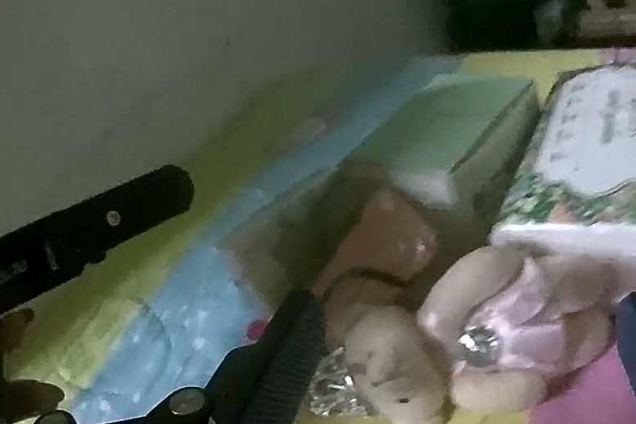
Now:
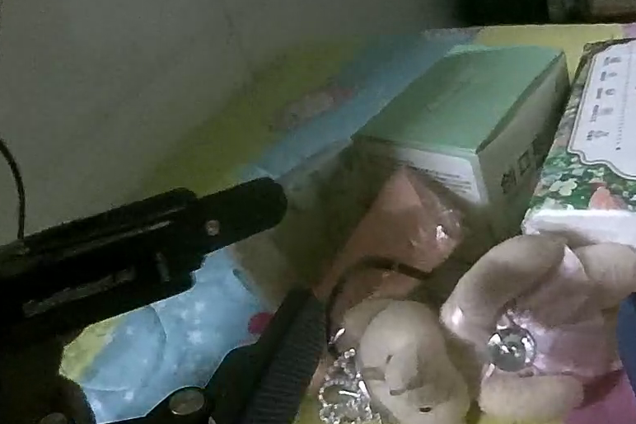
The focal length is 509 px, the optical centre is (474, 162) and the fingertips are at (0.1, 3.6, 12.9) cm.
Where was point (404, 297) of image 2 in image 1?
[385, 302]
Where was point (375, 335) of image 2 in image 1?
[358, 335]
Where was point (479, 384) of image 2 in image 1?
[451, 379]
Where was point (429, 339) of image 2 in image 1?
[407, 339]
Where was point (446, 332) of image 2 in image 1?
[422, 333]
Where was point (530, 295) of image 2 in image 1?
[496, 300]
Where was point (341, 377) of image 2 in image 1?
[329, 372]
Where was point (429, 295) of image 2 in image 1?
[407, 300]
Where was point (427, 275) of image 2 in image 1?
[406, 283]
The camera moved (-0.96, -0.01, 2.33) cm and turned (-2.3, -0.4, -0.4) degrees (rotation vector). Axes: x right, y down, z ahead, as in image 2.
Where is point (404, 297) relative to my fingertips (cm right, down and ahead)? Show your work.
Match in image 1: (385, 302)
Lens distortion: too large to triangulate
Estimated depth: about 17.7 cm
Right of the camera = (x - centre x) * depth / focal length = (404 - 474) * 17.7 / 509 = -2.4 cm
Down from the camera = (y - centre y) * depth / focal length = (297 - 162) * 17.7 / 509 = 4.7 cm
Offset = (right, down, depth) - fingertips = (-2.4, 4.7, 17.7) - (0.1, 3.6, 12.9) = (-2.5, 1.1, 4.8) cm
Between the fingers? no
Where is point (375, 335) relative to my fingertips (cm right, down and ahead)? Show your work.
Match in image 1: (358, 335)
Lens distortion: too large to triangulate
Estimated depth: about 16.3 cm
Right of the camera: about -3.4 cm
Down from the camera: about 5.8 cm
Offset = (right, down, depth) - fingertips = (-3.4, 5.8, 16.3) - (0.1, 3.6, 12.9) = (-3.5, 2.2, 3.4) cm
Between the fingers? no
